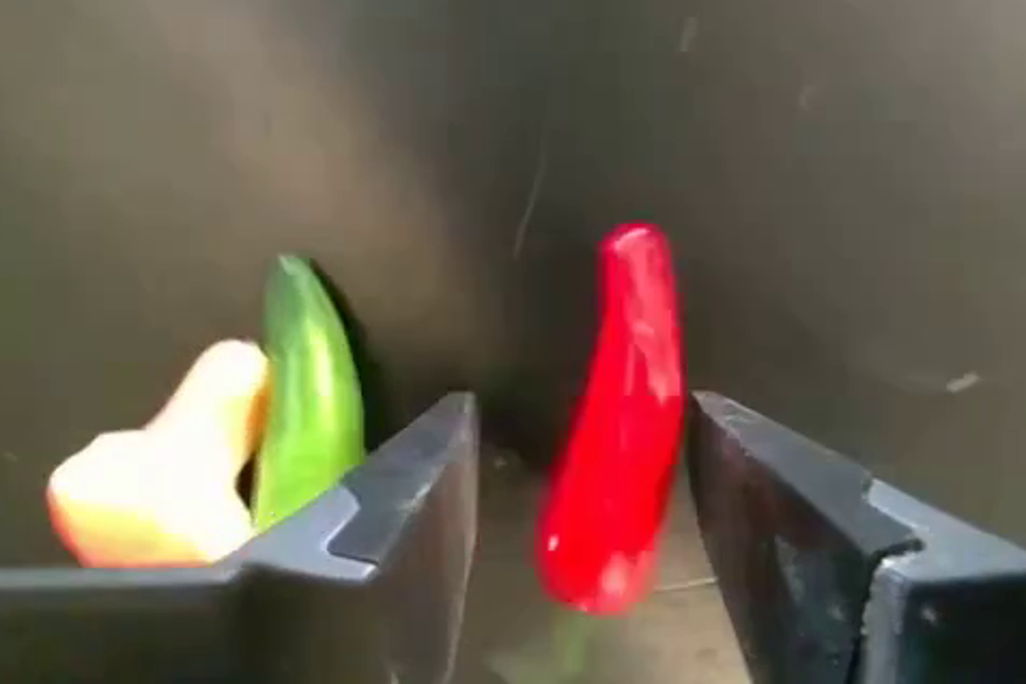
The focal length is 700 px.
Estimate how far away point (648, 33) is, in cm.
11.3
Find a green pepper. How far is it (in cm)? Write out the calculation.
Location: (306, 399)
Endpoints: (269, 395), (363, 401)
Span in pixels = sqrt((363 - 269)^2 + (401 - 395)^2) = 94 px
True span: about 1.4 cm
Depth = focal length * true span / span in pixels = 700 * 1.4 / 94 = 10.4 cm
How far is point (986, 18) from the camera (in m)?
0.11
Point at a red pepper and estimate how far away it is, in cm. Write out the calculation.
Location: (622, 409)
Endpoints: (584, 610), (662, 230)
Span in pixels = sqrt((662 - 584)^2 + (610 - 230)^2) = 388 px
True span: about 6.0 cm
Depth = focal length * true span / span in pixels = 700 * 6.0 / 388 = 10.8 cm
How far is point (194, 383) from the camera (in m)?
0.11
